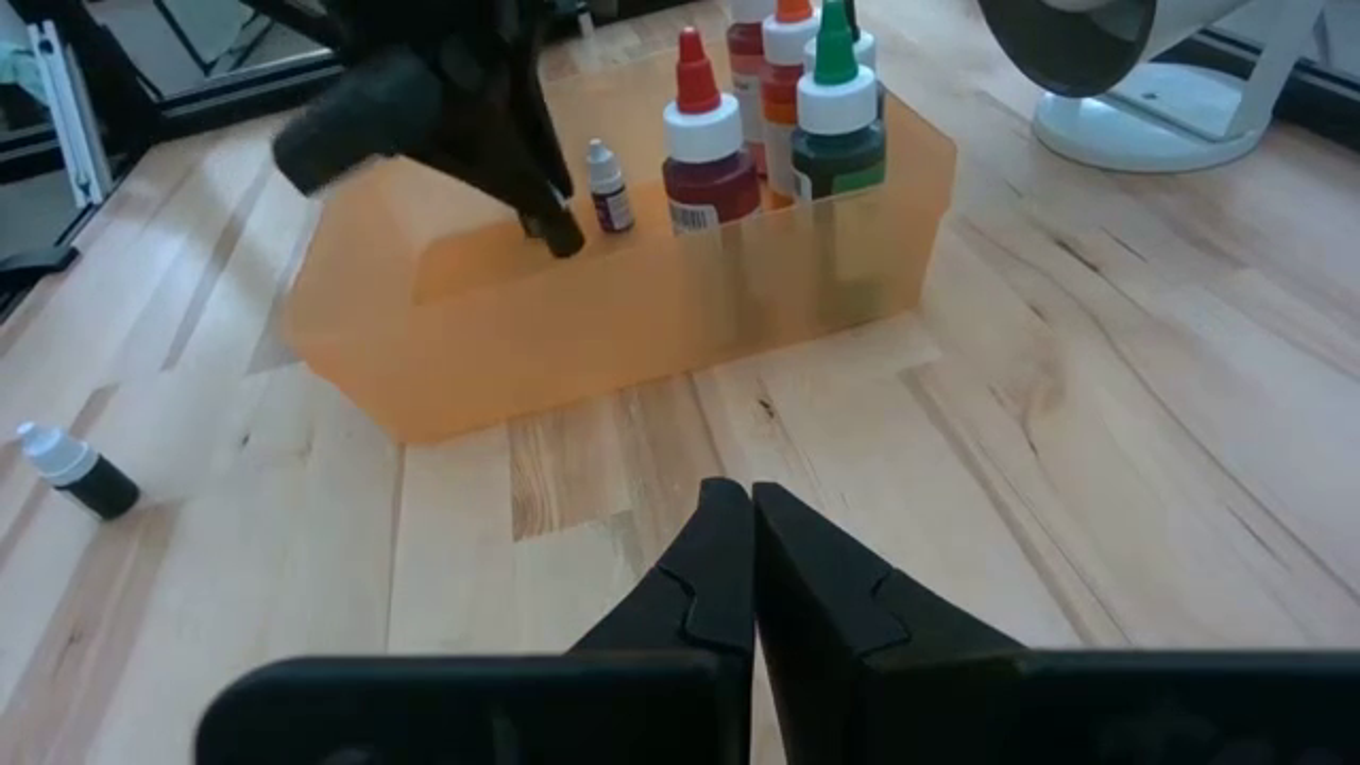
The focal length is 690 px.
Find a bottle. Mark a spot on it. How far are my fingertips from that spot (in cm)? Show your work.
Where the fingertips would meet: at (749, 504), depth: about 10.9 cm
Bottle: at (710, 177), depth: about 23.7 cm
Forward = object depth - fingertip depth = 23.7 - 10.9 = 12.8 cm
Right of the fingertips: about -0.1 cm
Down from the fingertips: about -9.1 cm
Straight-line distance = sqrt(forward^2 + right^2 + down^2) = sqrt(12.8^2 + (-0.1)^2 + (-9.1)^2) = 15.7 cm
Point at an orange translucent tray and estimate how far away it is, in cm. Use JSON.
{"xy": [464, 332], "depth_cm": 24.3}
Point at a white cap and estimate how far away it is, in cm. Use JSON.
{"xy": [64, 457], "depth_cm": 26.8}
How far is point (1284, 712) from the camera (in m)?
0.035
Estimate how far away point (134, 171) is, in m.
0.592
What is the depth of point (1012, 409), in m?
0.245
